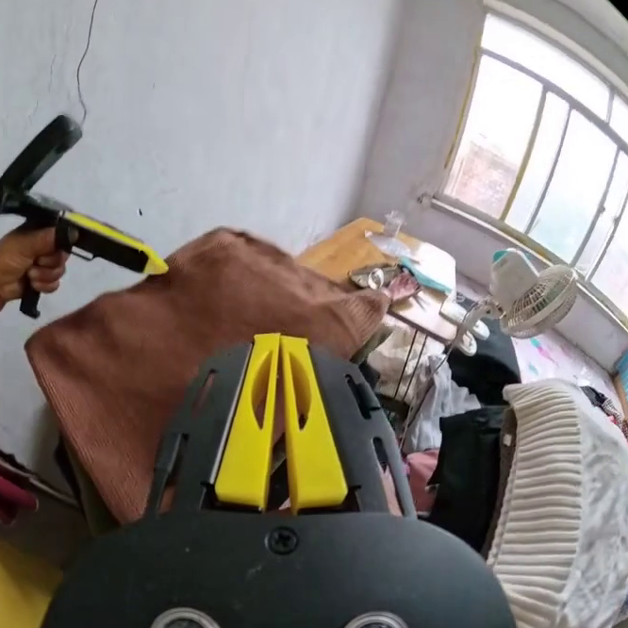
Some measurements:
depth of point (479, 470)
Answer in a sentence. The estimated depth of point (479, 470) from the camera is 34.1 cm.
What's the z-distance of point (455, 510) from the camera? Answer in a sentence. From the lens, point (455, 510) is about 29.8 cm away.
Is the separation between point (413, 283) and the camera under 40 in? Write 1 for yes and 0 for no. 1
